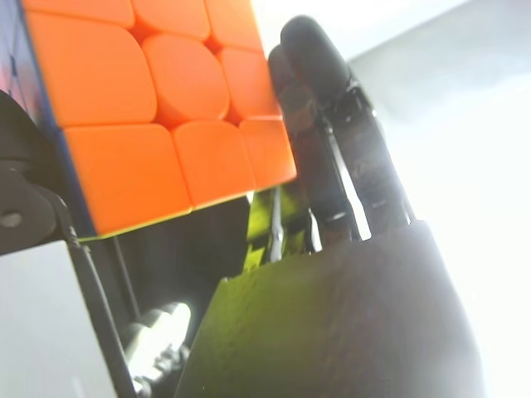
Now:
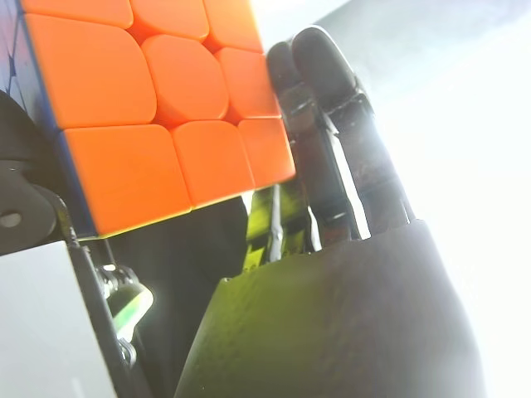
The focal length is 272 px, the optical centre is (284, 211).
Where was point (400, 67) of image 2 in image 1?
[420, 110]
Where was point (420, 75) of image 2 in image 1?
[440, 119]
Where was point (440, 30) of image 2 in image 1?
[461, 76]
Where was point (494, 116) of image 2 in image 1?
[514, 161]
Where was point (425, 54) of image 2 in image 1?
[445, 99]
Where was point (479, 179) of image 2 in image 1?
[500, 222]
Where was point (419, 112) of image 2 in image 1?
[439, 154]
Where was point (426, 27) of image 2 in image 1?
[446, 74]
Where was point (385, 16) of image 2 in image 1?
[406, 62]
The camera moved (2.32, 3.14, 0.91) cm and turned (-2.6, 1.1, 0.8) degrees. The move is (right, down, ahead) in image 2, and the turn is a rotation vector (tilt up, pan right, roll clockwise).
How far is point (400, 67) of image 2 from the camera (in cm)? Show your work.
In image 1: (420, 110)
Lens distortion: small
Without the rotation = (420, 110) rotated by (2.6, -1.1, -0.8) degrees = (414, 95)
Parallax in y = 95 − 67 = 28 px
Pixels from centre = 95 − 211 = -116 px
Depth = (focal length × move down − pixels from centre × move ahead) / parallax = (272 × 3.14 − (-116) × 0.91) / 28 = (854.08 − (-105.56)) / 28 = 959.64 / 28 = 34.3 cm
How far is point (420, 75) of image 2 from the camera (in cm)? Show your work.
In image 1: (440, 119)
Lens distortion: small
Without the rotation = (440, 119) rotated by (2.6, -1.1, -0.8) degrees = (434, 104)
Parallax in y = 104 − 75 = 29 px
Pixels from centre = 104 − 211 = -107 px
Depth = (focal length × move down − pixels from centre × move ahead) / parallax = (272 × 3.14 − (-107) × 0.91) / 29 = (854.08 − (-97.37)) / 29 = 951.45 / 29 = 32.8 cm
